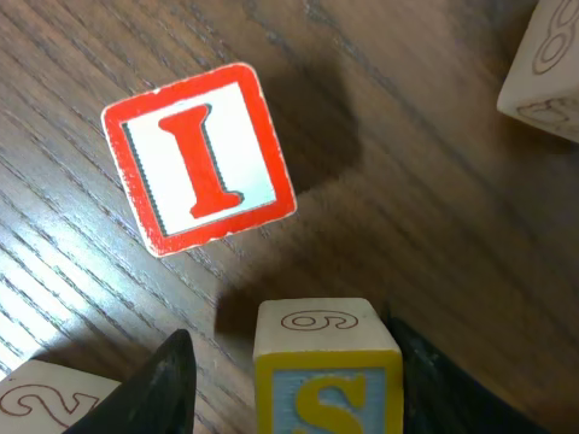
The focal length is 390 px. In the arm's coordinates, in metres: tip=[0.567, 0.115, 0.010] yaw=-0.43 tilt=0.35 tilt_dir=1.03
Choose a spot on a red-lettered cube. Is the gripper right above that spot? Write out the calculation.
Red-lettered cube: at (191, 134)
Spot straight below the gripper: (276, 358)
Error right in the picture ~ -0.016 m
Error up in the picture ~ 0.051 m
Picture right, in the arm's axes = (cos(yaw), sin(yaw)) = (cos(-0.43), sin(-0.43)) = (0.909, -0.417)
Picture up, in the arm's axes = (-sin(yaw), cos(yaw)) = (0.417, 0.909)
Move = error right * picture right + error up * picture up = -0.016 * (0.909, -0.417) + 0.051 * (0.417, 0.909) = (0.007, 0.053) m
Target = tip + move = (0.567, 0.115) + (0.007, 0.053) = (0.574, 0.168) m
Distance to move = sqrt(0.007**2 + 0.053**2) = 0.053 m
Lined up (within 0.02 m)? 0.053 >= 0.02, so no
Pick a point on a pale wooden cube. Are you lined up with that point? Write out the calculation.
Pale wooden cube: at (46, 396)
Spot straight below the gripper: (276, 358)
Error right in the picture ~ -0.057 m
Error up in the picture ~ -0.011 m
Picture right, in the arm's axes = (cos(yaw), sin(yaw)) = (cos(-0.43), sin(-0.43)) = (0.909, -0.417)
Picture up, in the arm's axes = (-sin(yaw), cos(yaw)) = (0.417, 0.909)
Move = error right * picture right + error up * picture up = -0.057 * (0.909, -0.417) + (-0.011) * (0.417, 0.909) = (-0.056, 0.014) m
Target = tip + move = (0.567, 0.115) + (-0.056, 0.014) = (0.511, 0.129) m
Distance to move = sqrt((-0.056)**2 + 0.014**2) = 0.058 m
Lined up (within 0.02 m)? 0.058 >= 0.02, so no
